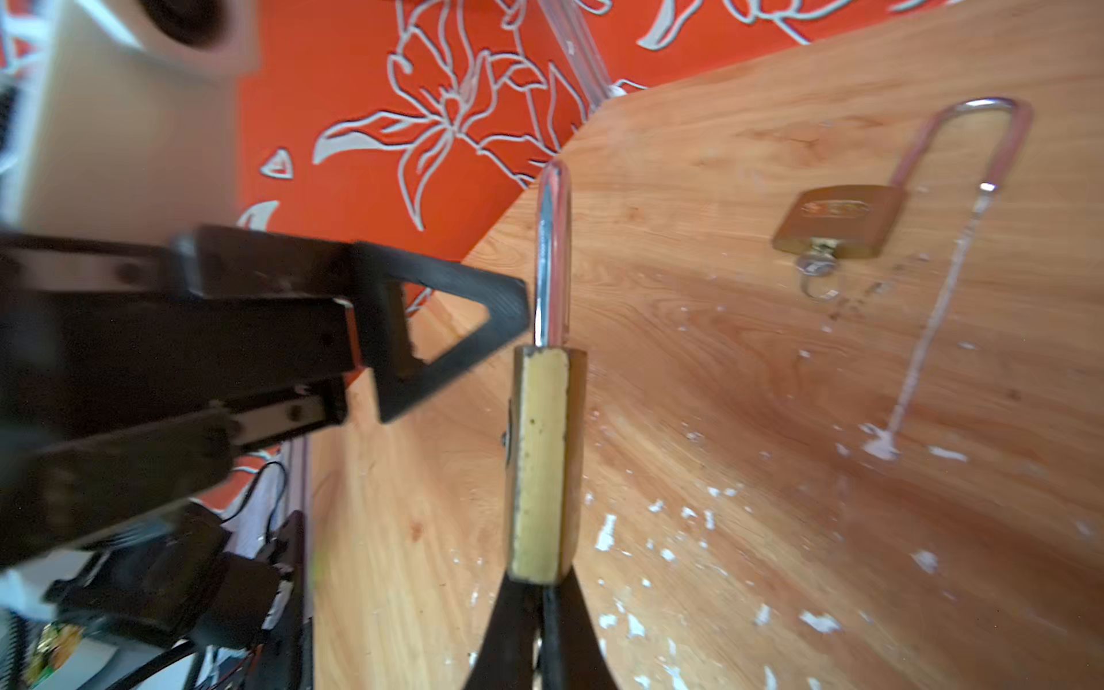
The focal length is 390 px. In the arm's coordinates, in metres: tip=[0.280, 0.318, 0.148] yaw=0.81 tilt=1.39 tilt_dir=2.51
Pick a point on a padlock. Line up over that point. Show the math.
Padlock: pixel (841, 219)
Where the gripper would land: (714, 670)
Error right in the picture ~ 0.155 m
Error up in the picture ~ 0.184 m
Picture right, in the arm's axes = (cos(yaw), sin(yaw)) = (cos(0.81), sin(0.81)) = (0.689, 0.724)
Picture up, in the arm's axes = (-sin(yaw), cos(yaw)) = (-0.724, 0.689)
Move = error right * picture right + error up * picture up = 0.155 * (0.689, 0.724) + 0.184 * (-0.724, 0.689) = (-0.026, 0.239) m
New position = tip + move = (0.280, 0.318) + (-0.026, 0.239) = (0.254, 0.557) m
Length of the move = sqrt((-0.026)**2 + 0.239**2) = 0.240 m
Lined up before moving (within 0.02 m)? 0.240 >= 0.02, so no
